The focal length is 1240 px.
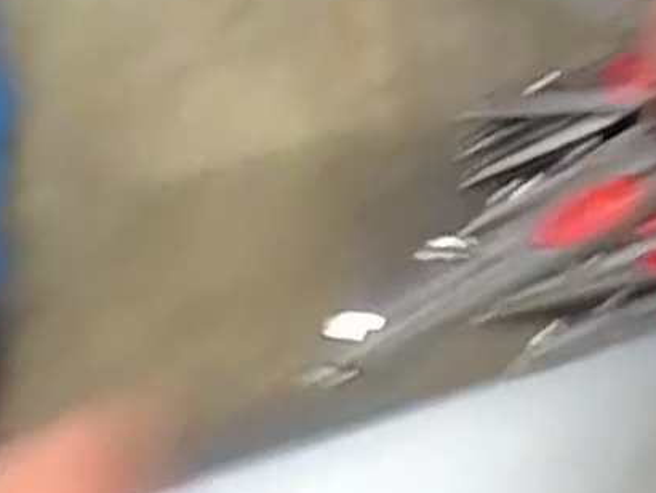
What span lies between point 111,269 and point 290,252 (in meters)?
0.061

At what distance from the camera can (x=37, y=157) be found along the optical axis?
1.526 feet

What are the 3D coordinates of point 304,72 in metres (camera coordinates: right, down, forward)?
(-0.009, -0.066, 0.476)

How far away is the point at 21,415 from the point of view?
0.397 metres

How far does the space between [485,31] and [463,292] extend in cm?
26.2

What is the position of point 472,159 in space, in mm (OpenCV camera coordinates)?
(51, -31, 437)

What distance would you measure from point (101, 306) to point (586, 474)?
17.3 centimetres

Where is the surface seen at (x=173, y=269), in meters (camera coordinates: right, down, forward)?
(-0.052, 0.008, 0.430)

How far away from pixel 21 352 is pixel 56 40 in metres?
0.157

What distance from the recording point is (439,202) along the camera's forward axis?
1.431ft

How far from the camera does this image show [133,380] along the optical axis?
411mm

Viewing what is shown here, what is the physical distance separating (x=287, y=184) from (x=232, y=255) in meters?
0.034

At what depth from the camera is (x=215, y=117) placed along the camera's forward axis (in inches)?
18.62

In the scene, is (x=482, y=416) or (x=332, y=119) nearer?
(x=482, y=416)

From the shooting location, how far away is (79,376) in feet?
1.340

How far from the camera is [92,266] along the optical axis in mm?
428

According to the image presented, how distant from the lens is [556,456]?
348mm

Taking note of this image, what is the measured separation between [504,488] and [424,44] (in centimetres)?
19.7

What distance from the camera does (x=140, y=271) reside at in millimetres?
429
